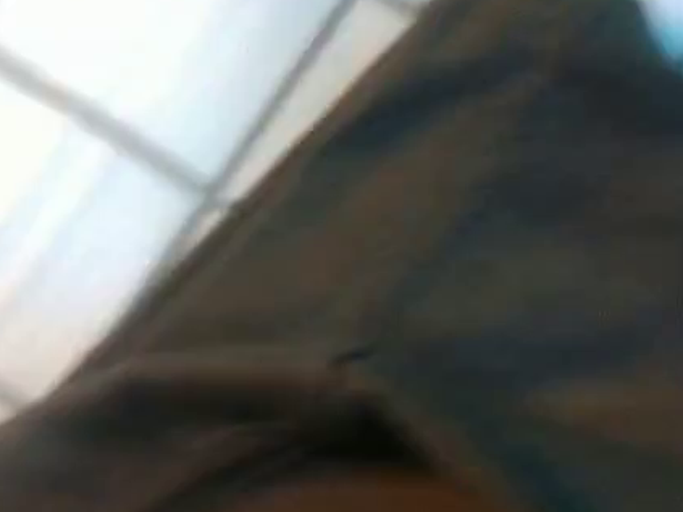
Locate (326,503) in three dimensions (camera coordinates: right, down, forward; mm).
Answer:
(-2, 33, 197)

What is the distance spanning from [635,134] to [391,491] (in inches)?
2.43

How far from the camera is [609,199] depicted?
0.208m

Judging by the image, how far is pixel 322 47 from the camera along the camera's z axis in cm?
21.1

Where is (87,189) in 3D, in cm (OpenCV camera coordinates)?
(-3.6, -0.9, 20.5)

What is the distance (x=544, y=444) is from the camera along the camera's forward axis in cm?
20.0

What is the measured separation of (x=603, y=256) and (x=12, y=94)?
0.087m

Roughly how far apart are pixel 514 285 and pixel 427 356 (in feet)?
0.053

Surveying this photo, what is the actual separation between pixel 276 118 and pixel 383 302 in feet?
0.100

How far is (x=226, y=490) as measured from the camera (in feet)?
0.646

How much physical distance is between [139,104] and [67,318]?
0.033 metres

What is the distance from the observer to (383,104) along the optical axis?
210 mm

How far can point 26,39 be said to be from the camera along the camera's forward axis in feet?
0.689

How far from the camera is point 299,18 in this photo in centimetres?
21.1

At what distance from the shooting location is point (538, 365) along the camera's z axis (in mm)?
203

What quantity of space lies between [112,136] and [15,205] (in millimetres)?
17

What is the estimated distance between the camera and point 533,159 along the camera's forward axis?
210 millimetres

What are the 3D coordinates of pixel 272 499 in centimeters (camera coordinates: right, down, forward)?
(-0.9, 3.3, 19.7)
